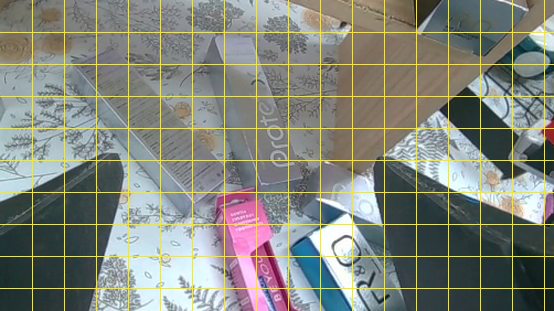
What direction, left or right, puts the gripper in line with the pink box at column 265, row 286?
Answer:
right
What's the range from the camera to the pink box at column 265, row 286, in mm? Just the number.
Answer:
341
